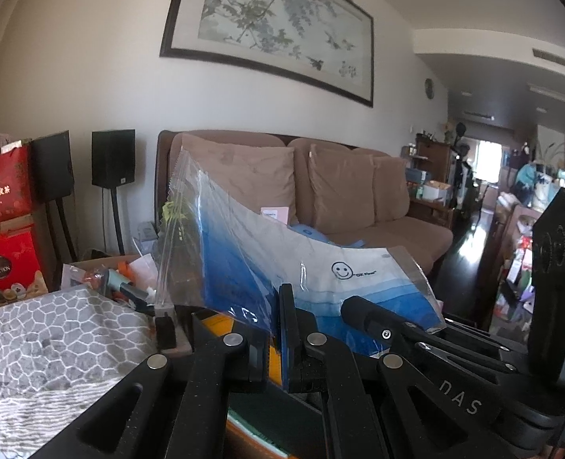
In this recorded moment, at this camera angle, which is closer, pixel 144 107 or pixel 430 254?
pixel 144 107

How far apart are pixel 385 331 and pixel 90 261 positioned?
0.862 metres

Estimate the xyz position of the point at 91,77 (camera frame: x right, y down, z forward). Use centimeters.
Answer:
(-81.7, -66.0, 65.1)

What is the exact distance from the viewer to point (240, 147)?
1007 mm

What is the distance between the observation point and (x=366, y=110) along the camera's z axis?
5.800 ft

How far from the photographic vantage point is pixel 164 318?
0.467m

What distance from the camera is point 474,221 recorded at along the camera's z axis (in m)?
3.479

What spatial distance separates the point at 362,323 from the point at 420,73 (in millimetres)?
3356

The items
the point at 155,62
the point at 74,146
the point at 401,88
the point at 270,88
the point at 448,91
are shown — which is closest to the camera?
the point at 74,146

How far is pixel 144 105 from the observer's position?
0.866 meters

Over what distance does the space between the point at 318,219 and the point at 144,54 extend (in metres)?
1.201

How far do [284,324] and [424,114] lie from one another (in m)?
3.389

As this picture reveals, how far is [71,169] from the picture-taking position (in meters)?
0.626

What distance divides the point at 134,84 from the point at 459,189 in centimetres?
377.4

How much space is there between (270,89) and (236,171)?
628mm

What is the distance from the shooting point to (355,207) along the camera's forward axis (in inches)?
54.80

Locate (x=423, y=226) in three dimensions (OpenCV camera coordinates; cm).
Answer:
(104.3, -1.9, 158.7)

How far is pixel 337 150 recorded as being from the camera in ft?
4.475

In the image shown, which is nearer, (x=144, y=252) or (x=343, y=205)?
(x=144, y=252)

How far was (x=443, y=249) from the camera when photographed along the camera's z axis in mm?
1414

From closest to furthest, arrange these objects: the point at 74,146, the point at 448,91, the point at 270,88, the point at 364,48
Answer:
the point at 74,146
the point at 270,88
the point at 364,48
the point at 448,91

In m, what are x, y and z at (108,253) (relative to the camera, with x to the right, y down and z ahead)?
(-0.802, 0.113, 0.919)
